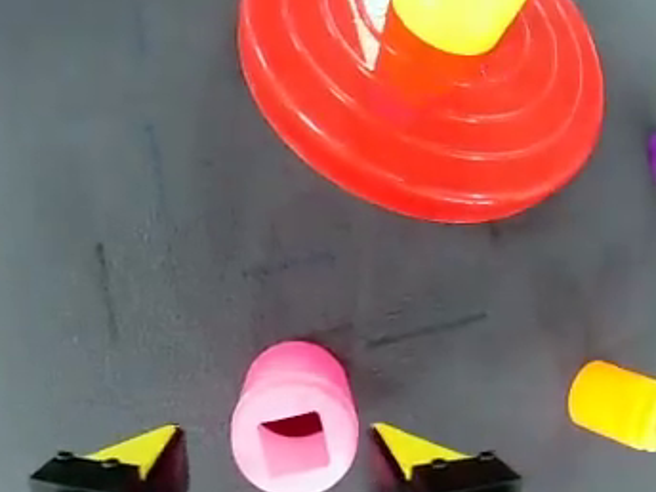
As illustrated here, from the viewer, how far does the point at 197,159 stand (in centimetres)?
15.2

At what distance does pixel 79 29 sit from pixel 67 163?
75 millimetres

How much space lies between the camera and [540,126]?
139 millimetres

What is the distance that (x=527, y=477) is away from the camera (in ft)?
0.49

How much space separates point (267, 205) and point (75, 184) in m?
0.09

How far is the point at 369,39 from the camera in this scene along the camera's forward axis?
136 mm

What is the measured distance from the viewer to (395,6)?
0.14m

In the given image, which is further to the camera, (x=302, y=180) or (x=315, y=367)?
(x=302, y=180)

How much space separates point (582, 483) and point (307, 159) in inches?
8.17

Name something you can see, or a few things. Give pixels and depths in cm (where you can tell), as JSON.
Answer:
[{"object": "pink cylinder", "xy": [294, 418]}, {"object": "orange cylinder", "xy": [626, 405], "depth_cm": 11.8}]

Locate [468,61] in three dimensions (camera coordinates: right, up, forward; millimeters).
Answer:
(55, 71, 138)

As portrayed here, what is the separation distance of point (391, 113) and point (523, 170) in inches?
2.10

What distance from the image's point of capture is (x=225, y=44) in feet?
0.51

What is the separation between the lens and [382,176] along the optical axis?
13.8 cm

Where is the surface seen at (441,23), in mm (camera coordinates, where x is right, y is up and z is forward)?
(42, 81, 126)

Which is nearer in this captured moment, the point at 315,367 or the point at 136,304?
the point at 315,367

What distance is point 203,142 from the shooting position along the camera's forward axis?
0.502 feet
